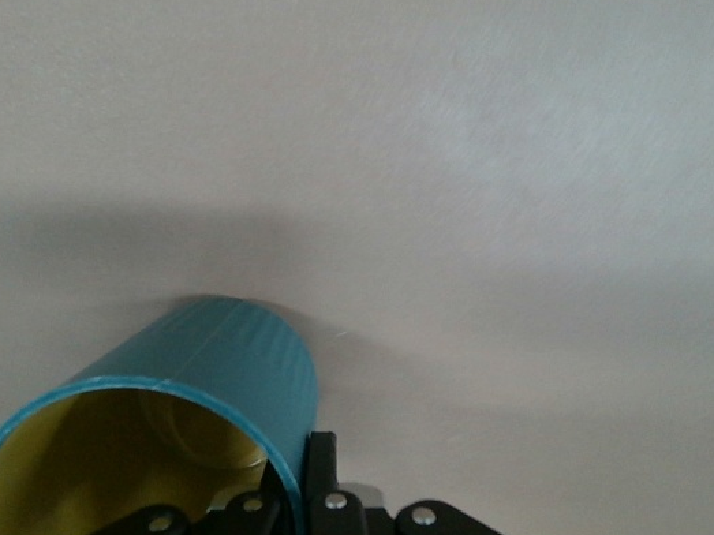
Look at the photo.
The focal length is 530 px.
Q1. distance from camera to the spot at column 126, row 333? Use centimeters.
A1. 21.1

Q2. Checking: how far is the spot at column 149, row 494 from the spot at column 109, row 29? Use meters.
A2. 0.168

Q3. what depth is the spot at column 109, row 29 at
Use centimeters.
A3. 19.3

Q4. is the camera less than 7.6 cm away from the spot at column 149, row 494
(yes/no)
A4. No.

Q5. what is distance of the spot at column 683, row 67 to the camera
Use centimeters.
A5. 20.5

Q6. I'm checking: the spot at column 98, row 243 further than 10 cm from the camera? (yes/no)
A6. Yes.

